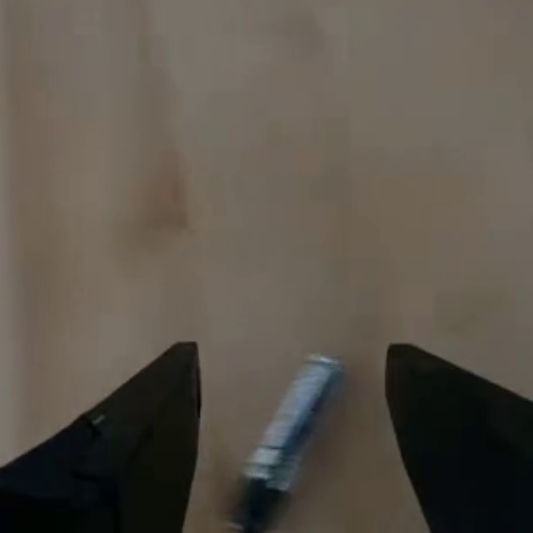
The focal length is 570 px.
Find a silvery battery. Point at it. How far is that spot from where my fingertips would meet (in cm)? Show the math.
Where the fingertips would meet: pixel (292, 368), depth ≈ 11.0 cm
Silvery battery: pixel (277, 457), depth ≈ 12.8 cm
Ahead = object depth - fingertip depth = 12.8 - 11.0 = 1.8 cm
Right of the fingertips ≈ -0.2 cm
Down from the fingertips ≈ 2.4 cm
Total distance = √(ahead² + right² + down²) = √(1.8² + (-0.2)² + 2.4²) = 3.0 cm
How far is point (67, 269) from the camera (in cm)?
15.0
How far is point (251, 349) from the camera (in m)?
0.14
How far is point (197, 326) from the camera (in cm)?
14.0
